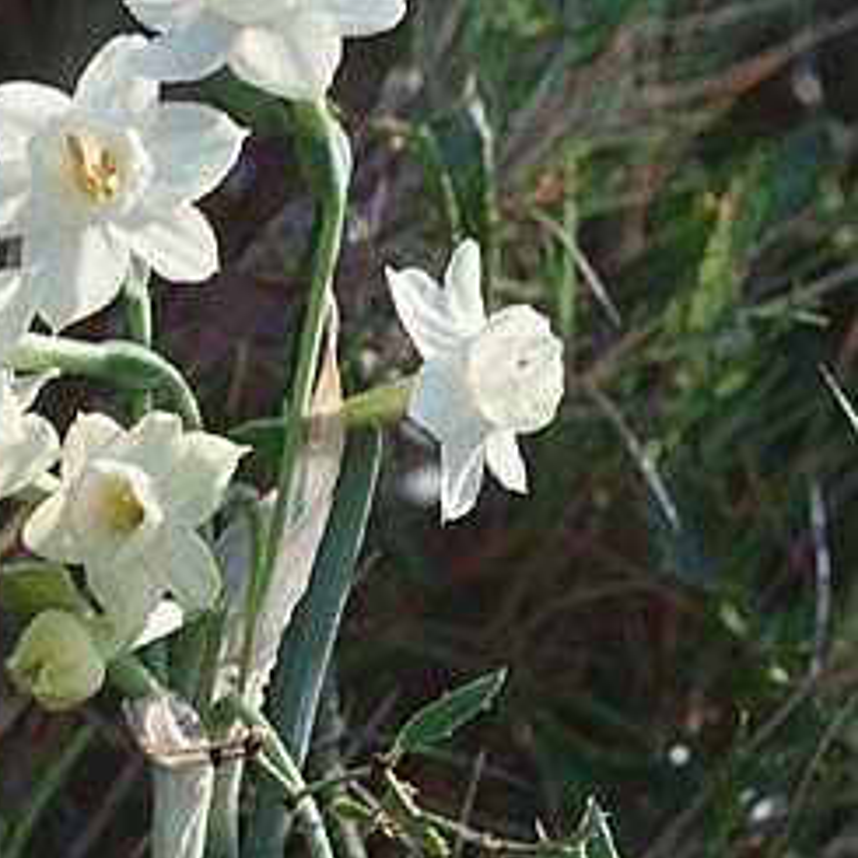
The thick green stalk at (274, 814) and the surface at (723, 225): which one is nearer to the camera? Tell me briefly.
The thick green stalk at (274, 814) is closest.
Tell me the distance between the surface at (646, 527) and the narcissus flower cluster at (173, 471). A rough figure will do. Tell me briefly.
Just about 0.21 m.
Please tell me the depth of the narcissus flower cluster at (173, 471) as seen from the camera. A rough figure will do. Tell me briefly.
Maybe 0.49 m.
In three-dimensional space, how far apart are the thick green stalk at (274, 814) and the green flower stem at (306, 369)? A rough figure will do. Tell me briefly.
Roughly 0.06 m.
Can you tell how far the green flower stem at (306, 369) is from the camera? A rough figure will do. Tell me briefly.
Looks like 0.51 m.
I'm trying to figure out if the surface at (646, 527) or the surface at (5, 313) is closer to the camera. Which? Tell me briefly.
Should be the surface at (5, 313).
